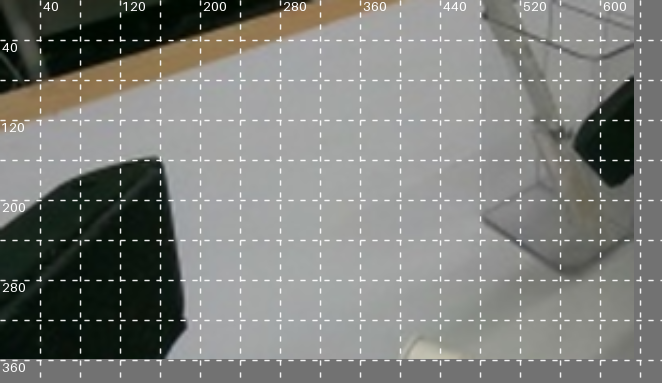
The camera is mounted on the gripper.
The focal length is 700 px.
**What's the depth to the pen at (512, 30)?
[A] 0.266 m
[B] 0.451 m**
A

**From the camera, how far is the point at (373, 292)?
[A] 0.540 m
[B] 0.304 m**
B

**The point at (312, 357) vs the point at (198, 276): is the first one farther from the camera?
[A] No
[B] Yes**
A

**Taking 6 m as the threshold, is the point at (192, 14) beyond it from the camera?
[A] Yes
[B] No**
B

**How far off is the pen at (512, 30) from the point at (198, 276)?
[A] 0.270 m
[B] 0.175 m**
B

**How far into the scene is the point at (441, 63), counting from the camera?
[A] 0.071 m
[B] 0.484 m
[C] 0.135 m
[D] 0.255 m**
B

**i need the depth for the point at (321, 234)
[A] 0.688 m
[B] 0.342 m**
B

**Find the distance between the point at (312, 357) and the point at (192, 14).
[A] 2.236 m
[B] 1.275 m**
A

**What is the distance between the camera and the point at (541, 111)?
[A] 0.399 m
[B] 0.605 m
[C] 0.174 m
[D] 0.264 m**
D

